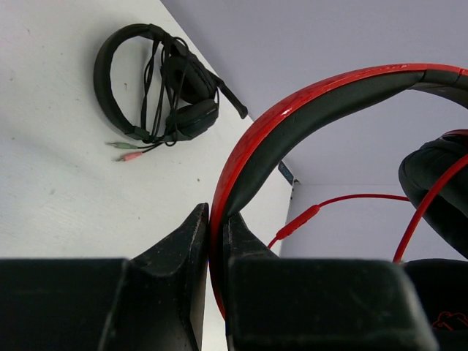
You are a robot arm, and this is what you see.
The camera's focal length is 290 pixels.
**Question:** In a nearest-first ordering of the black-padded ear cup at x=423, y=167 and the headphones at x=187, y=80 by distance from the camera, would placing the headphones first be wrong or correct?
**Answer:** wrong

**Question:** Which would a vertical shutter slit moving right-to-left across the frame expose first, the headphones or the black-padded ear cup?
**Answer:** the black-padded ear cup

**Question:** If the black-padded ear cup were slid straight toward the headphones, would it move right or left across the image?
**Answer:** left

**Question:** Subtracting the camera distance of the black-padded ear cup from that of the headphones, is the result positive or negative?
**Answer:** positive

